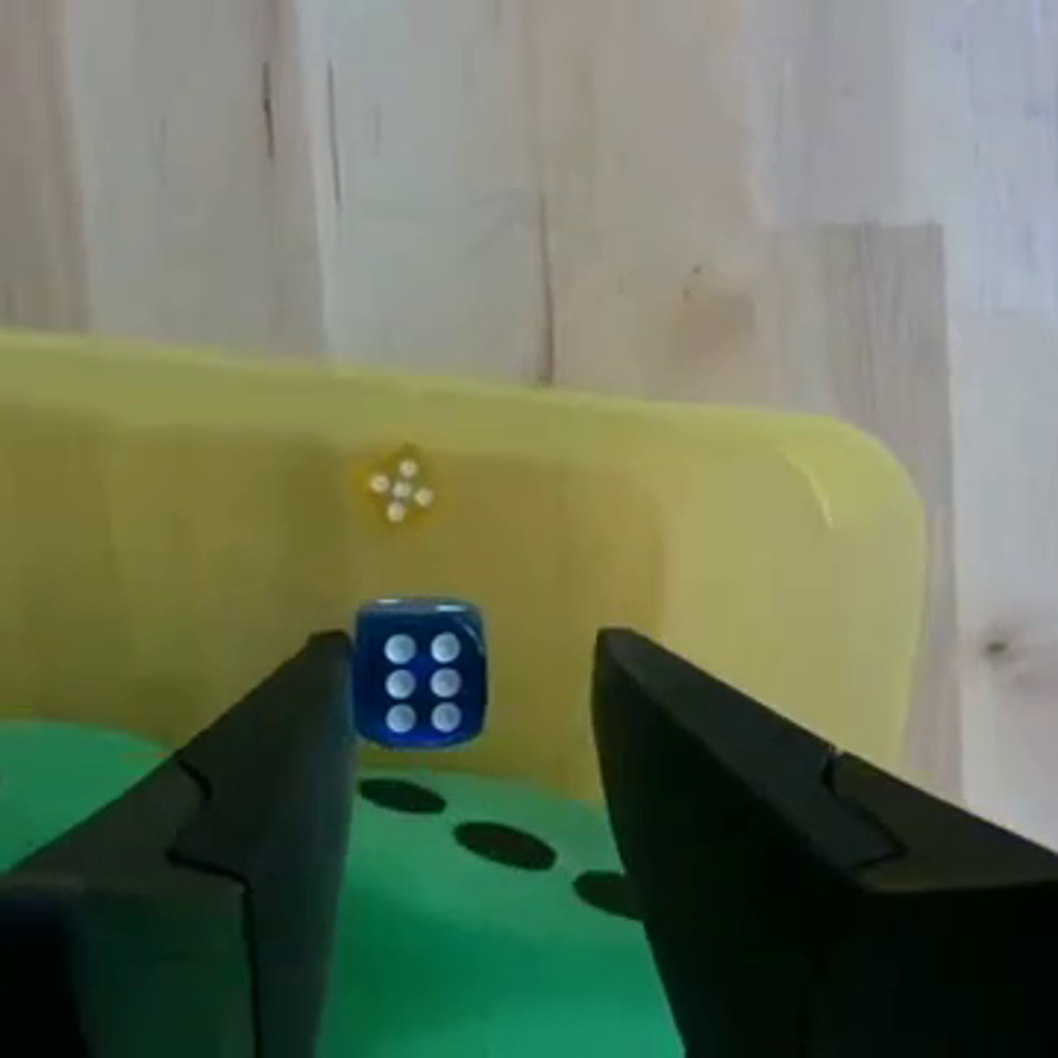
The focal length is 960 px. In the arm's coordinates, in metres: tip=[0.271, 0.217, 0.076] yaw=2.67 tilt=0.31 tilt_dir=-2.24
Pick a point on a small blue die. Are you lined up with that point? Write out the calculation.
Small blue die: pixel (415, 674)
Going straight down, the gripper lands at: (475, 653)
Offset right in the picture ≈ -0.008 m
Offset up in the picture ≈ -0.002 m
Picture right, in the arm's axes = (cos(yaw), sin(yaw)) = (cos(2.67), sin(2.67)) = (-0.891, 0.454)
Picture up, in the arm's axes = (-sin(yaw), cos(yaw)) = (-0.454, -0.891)
Move = offset right · picture right + offset up · picture up = -0.008 · (-0.891, 0.454) + (-0.002) · (-0.454, -0.891) = (0.008, -0.002) m
Target = tip + move = (0.271, 0.217) + (0.008, -0.002) = (0.279, 0.215) m
Distance to move = √(0.008² + (-0.002)²) = 0.008 m
Lined up (within 0.02 m)? 0.008 < 0.02, so yes
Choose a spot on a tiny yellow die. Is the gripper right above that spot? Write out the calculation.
Tiny yellow die: pixel (401, 489)
Going straight down, the gripper lands at: (475, 653)
Offset right in the picture ≈ -0.006 m
Offset up in the picture ≈ 0.021 m
Picture right, in the arm's axes = (cos(yaw), sin(yaw)) = (cos(2.67), sin(2.67)) = (-0.891, 0.454)
Picture up, in the arm's axes = (-sin(yaw), cos(yaw)) = (-0.454, -0.891)
Move = offset right · picture right + offset up · picture up = -0.006 · (-0.891, 0.454) + 0.021 · (-0.454, -0.891) = (-0.004, -0.021) m
Target = tip + move = (0.271, 0.217) + (-0.004, -0.021) = (0.267, 0.196) m
Distance to move = √((-0.004)² + (-0.021)²) = 0.021 m
Lined up (within 0.02 m)? 0.021 ≥ 0.02, so no
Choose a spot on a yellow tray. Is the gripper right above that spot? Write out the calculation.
Yellow tray: pixel (207, 474)
Going straight down, the gripper lands at: (475, 653)
Offset right in the picture ≈ -0.044 m
Offset up in the picture ≈ 0.023 m
Picture right, in the arm's axes = (cos(yaw), sin(yaw)) = (cos(2.67), sin(2.67)) = (-0.891, 0.454)
Picture up, in the arm's axes = (-sin(yaw), cos(yaw)) = (-0.454, -0.891)
Move = offset right · picture right + offset up · picture up = -0.044 · (-0.891, 0.454) + 0.023 · (-0.454, -0.891) = (0.029, -0.040) m
Target = tip + move = (0.271, 0.217) + (0.029, -0.040) = (0.300, 0.177) m
Distance to move = √(0.029² + (-0.040)²) = 0.049 m
Lined up (within 0.02 m)? 0.049 ≥ 0.02, so no
